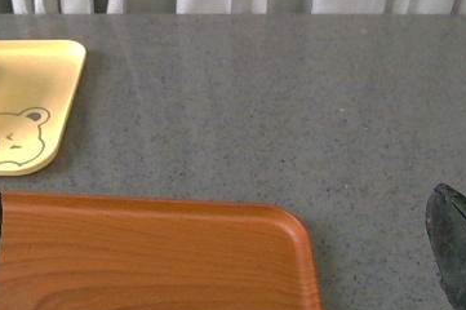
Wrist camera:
Query: how much distance between gripper fingers and the wooden tray at pixel (118, 292)
Round it. Spell it out.
Result: eleven inches
